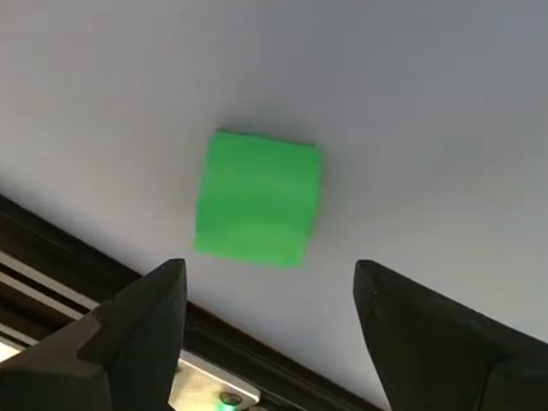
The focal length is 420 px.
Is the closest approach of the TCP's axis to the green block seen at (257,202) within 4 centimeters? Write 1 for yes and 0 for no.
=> 1
